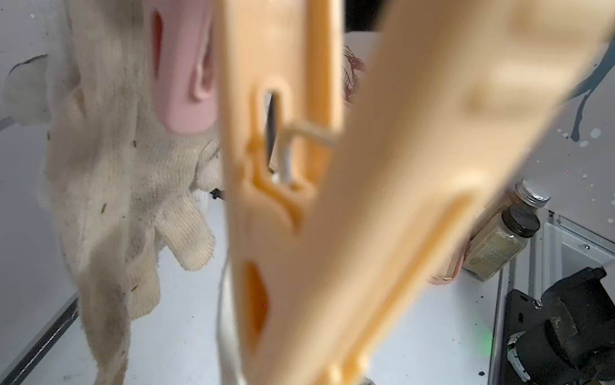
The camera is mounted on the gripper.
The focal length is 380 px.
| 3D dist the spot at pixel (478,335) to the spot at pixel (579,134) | 352 mm |
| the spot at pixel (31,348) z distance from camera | 337 mm |
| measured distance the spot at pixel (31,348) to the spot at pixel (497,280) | 594 mm |
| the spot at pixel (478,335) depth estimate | 506 mm |
